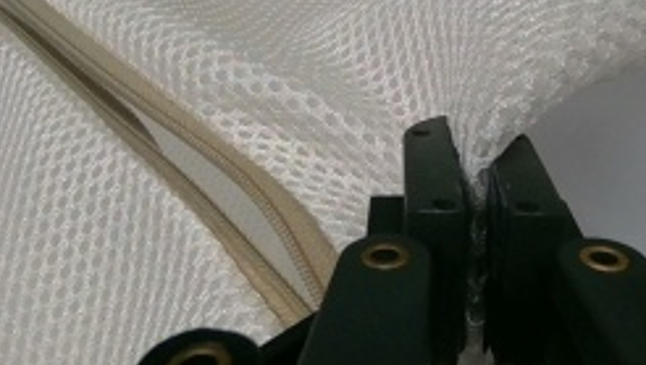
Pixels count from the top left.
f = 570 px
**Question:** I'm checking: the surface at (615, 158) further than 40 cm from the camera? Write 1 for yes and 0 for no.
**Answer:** 0

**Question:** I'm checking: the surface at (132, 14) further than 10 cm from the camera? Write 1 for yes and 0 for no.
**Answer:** 1

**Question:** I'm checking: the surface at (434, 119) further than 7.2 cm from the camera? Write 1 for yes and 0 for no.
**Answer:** 1

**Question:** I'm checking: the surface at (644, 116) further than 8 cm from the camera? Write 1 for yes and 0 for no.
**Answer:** 1

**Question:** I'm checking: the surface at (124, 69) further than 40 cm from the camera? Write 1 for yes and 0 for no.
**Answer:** 0

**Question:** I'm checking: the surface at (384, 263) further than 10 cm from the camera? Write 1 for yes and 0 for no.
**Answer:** 0

